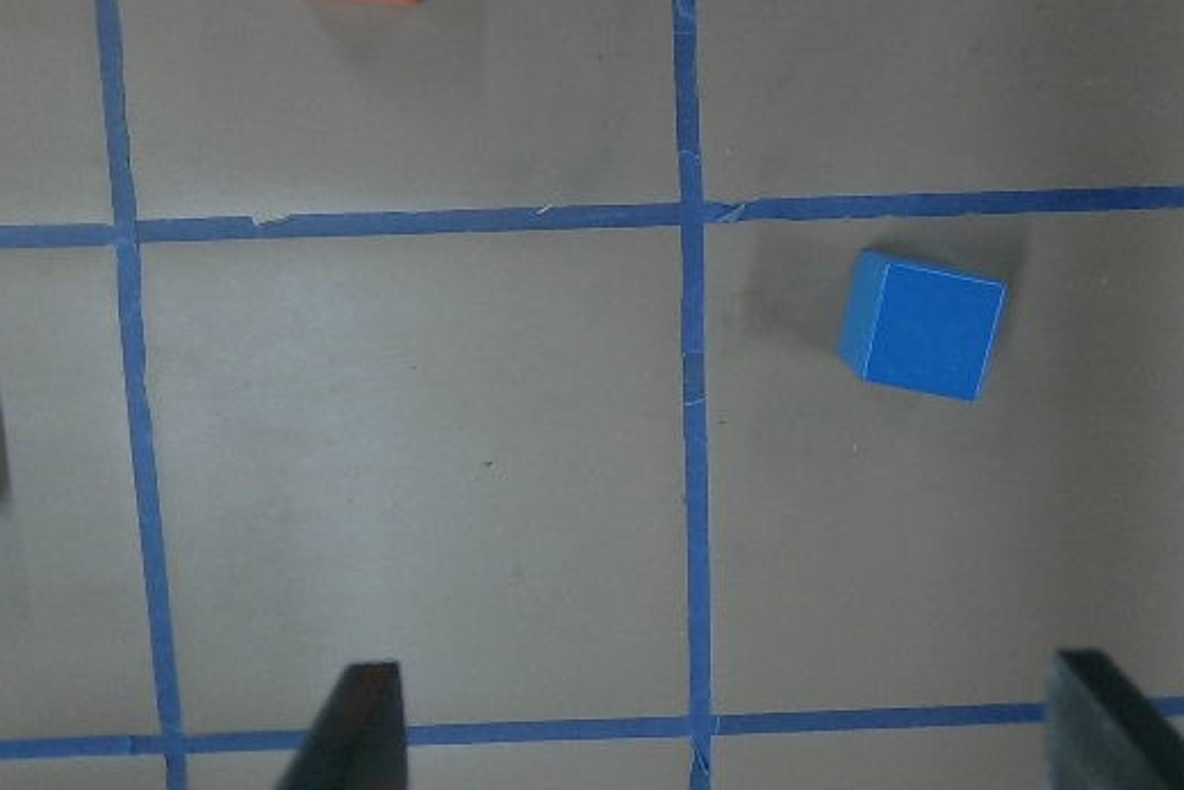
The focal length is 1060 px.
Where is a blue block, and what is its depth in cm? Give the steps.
Position in the image: (921, 326)
Endpoints: (848, 311), (992, 344)
Size in the image = √((992 - 848)² + (344 - 311)²) = 148 px
Actual size ≈ 6.1 cm
Depth = focal length · actual size / size in the image = 1060 · 6.1 / 148 = 43.7 cm
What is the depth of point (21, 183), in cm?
45.4
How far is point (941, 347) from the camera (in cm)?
42.0
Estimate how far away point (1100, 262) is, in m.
0.466
